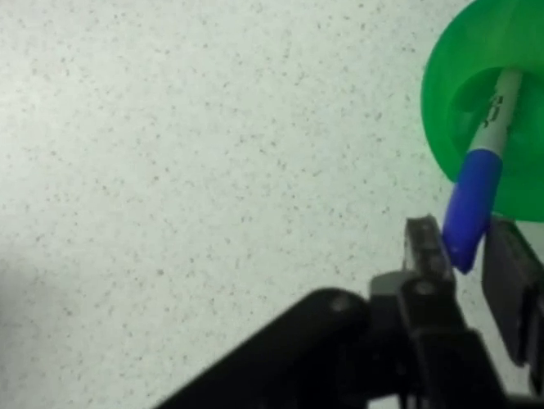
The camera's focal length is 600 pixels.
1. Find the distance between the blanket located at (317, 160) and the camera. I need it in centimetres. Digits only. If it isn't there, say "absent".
absent
2. How far away does the spot at (159, 142) sit from the point where this was shot in centimetres? Digits only.
29.1
3. Is it more than 40 cm from the camera to the spot at (125, 84)? (yes/no)
no
4. Find the cap. Give the pixel, then the depth in centimetres. If it isn't there, say "absent".
(474, 192), 17.4 cm
